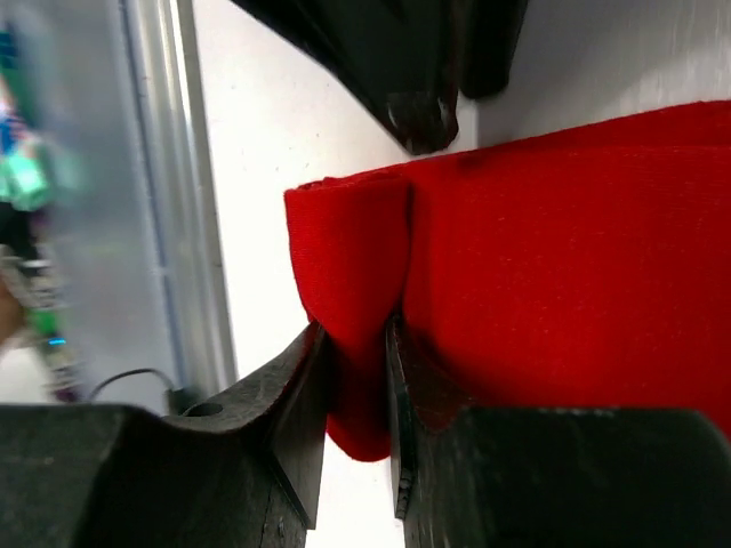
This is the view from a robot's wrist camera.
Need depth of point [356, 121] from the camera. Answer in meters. 0.152 meters.
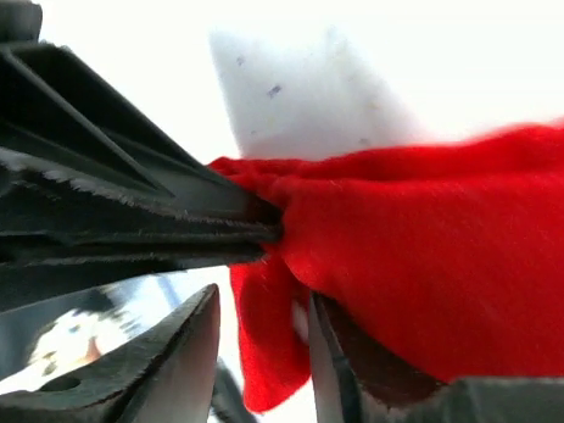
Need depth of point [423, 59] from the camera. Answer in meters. 0.084 meters.
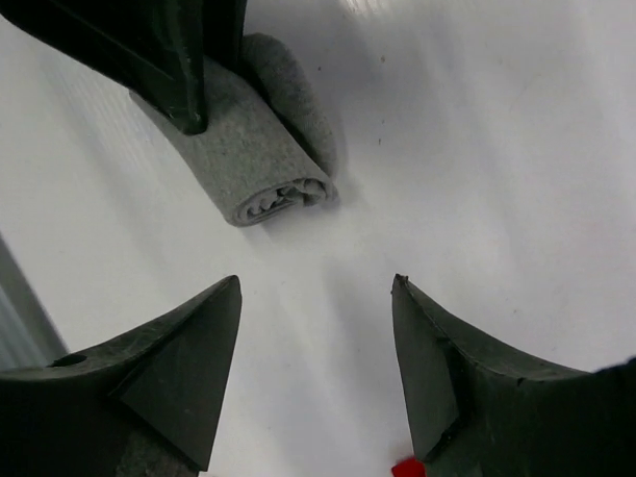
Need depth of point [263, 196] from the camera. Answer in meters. 0.179 meters.
